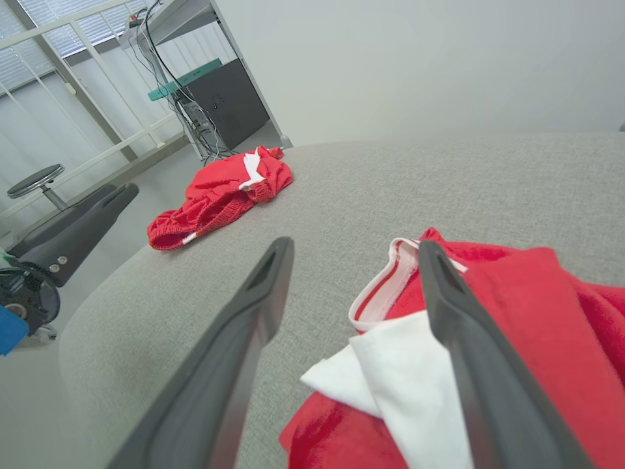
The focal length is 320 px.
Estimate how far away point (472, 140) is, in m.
0.389
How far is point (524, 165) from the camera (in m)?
0.296
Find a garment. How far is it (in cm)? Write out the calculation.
Location: (183, 223)
Edge pixels: (148, 235), (282, 157)
Size in the image = √((282 - 148)² + (235 - 157)²) = 155 px
Physical size ≈ 21.7 cm
Depth = focal length · physical size / size in the image = 320 · 21.7 / 155 = 44.8 cm
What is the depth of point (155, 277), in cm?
38.9
